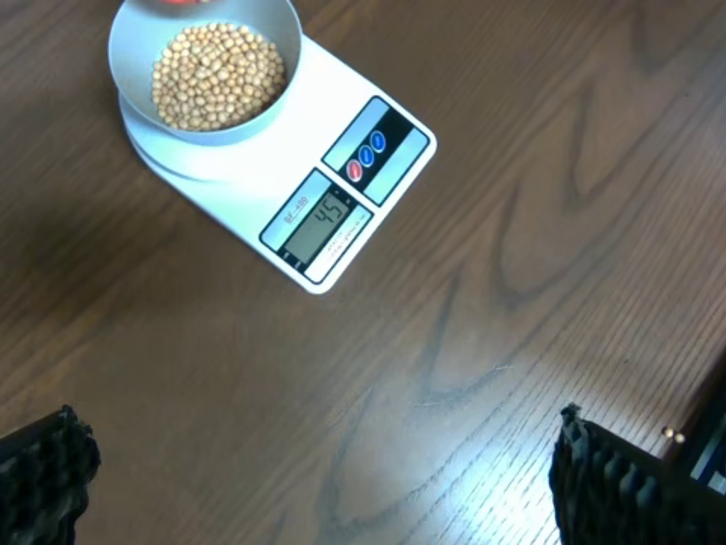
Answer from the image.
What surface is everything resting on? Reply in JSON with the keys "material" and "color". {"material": "wood", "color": "brown"}
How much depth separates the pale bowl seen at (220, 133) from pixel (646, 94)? The depth of pixel (646, 94) exceeds that of the pale bowl seen at (220, 133) by 12.3 cm.
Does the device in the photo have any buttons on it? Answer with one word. Yes
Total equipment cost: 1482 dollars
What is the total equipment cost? The total equipment cost is 1482 dollars.
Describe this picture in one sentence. A bowl of round, tan beans sits on a white digital kitchen scale on a brown wooden surface, with two dark, textured gripper fingers at the bottom corners.
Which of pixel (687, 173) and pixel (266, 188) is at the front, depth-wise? For pixel (687, 173) versus pixel (266, 188), closer to the camera is pixel (266, 188).
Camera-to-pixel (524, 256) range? From where the picture was taken, pixel (524, 256) is about 38.5 cm away.
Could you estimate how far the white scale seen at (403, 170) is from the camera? The camera is separated from the white scale seen at (403, 170) by 37.1 cm.
